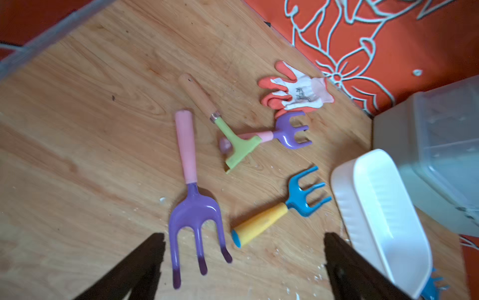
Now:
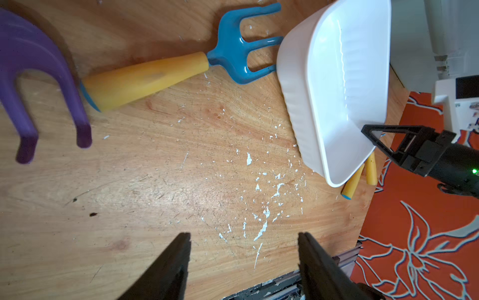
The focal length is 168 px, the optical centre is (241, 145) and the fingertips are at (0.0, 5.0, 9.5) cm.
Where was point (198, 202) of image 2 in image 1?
out of view
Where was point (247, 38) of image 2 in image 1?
[303, 188]
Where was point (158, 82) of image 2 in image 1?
[266, 224]
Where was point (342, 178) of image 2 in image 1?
out of view
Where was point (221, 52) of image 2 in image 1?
[292, 199]
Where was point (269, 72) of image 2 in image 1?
[320, 205]
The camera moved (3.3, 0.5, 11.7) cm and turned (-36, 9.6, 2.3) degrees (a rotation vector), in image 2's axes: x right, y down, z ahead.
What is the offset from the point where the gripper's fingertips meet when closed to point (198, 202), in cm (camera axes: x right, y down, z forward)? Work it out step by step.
Same point in image 1: out of view, so can't triangulate
Depth by eye ≈ 21.7 cm
Right of the camera ≈ -5.6 cm
Down from the camera ≈ 6.9 cm
From the fingertips = (right, down, depth) - fingertips = (-5.6, 6.9, 21.7) - (0.0, 5.0, 9.5) = (-5.6, 1.9, 12.2) cm
Is that point where the fingertips would close? no
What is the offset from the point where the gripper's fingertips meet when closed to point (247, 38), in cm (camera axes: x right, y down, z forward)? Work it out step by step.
Same point in image 1: (303, 188)
Lens distortion: small, but non-square pixels can throw off triangulation
Depth by eye ≈ 20.4 cm
Right of the camera ≈ 0.7 cm
Down from the camera ≈ -12.1 cm
From the fingertips = (right, down, depth) - fingertips = (0.7, -12.1, 20.4) - (0.0, 5.0, 9.5) = (0.7, -17.1, 10.9) cm
Is that point where the fingertips would close? no
